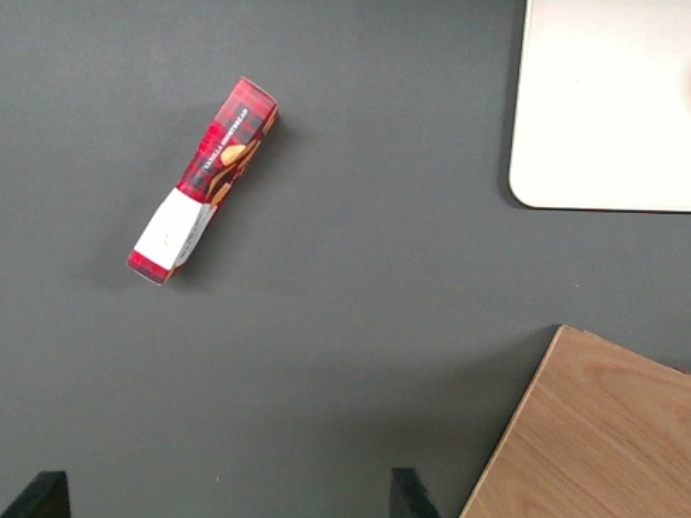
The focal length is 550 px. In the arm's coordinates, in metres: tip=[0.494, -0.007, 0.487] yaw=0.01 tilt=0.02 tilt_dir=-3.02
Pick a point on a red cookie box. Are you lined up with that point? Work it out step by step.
Red cookie box: pixel (206, 179)
Where the gripper would land: (259, 274)
Error right in the image ~ -0.045 m
Error up in the image ~ 0.101 m
Image right, in the arm's axes = (cos(yaw), sin(yaw)) = (cos(0.01), sin(0.01)) = (1.000, 0.010)
Image up, in the arm's axes = (-sin(yaw), cos(yaw)) = (-0.010, 1.000)
Move = error right * image right + error up * image up = -0.045 * (1.000, 0.010) + 0.101 * (-0.010, 1.000) = (-0.046, 0.101) m
New position = tip + move = (0.494, -0.007) + (-0.046, 0.101) = (0.448, 0.094) m
Distance to move = sqrt((-0.046)**2 + 0.101**2) = 0.111 m
Lined up (within 0.02 m)? 0.111 >= 0.02, so no
